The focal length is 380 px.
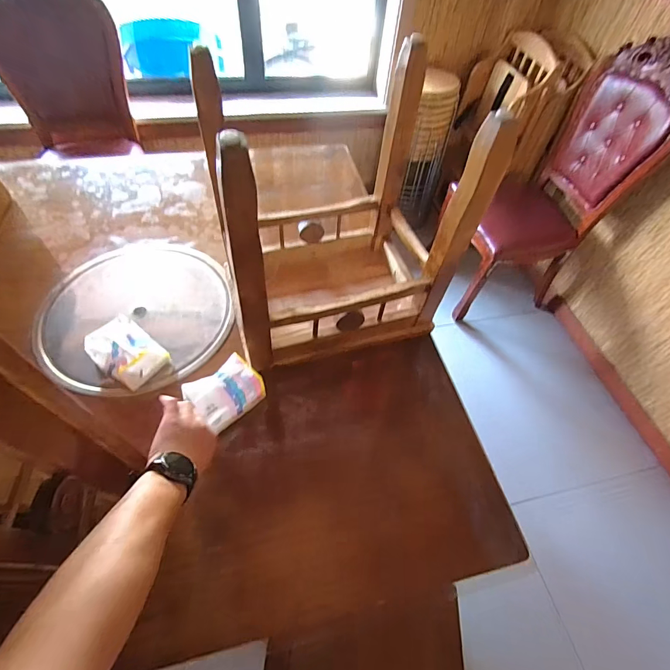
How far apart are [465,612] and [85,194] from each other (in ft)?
5.60

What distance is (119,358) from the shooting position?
65.9 centimetres

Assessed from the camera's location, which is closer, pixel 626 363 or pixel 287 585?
pixel 287 585

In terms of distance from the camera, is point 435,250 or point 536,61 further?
point 536,61

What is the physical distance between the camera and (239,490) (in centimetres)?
59.2

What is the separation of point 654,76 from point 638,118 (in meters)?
0.14

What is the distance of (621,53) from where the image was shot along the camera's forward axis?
1.32m

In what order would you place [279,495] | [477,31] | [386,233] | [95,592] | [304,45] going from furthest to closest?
[304,45] > [477,31] > [386,233] > [279,495] > [95,592]

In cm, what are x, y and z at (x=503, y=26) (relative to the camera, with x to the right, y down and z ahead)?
(74.4, -135.8, 165.1)

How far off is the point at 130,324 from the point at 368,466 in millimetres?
513

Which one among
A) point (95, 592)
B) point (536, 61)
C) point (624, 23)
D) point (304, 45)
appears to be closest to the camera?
point (95, 592)

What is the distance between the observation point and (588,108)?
142.8 centimetres

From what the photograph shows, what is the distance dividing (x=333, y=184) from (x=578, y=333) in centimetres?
130.8

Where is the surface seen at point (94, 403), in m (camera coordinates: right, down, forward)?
(-0.418, 0.119, 0.652)

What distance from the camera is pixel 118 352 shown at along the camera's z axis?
0.66 m

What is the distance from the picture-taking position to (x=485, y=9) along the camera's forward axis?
1624mm

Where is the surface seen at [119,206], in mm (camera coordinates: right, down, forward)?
(-557, -333, 971)

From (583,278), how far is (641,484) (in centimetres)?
85.7

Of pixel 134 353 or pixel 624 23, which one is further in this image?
pixel 624 23

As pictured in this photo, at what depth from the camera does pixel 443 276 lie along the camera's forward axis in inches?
26.07

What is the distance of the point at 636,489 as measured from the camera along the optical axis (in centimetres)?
147.2

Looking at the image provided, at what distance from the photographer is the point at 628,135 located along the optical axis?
1.30m

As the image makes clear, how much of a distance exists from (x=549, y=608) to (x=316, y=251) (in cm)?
128.7
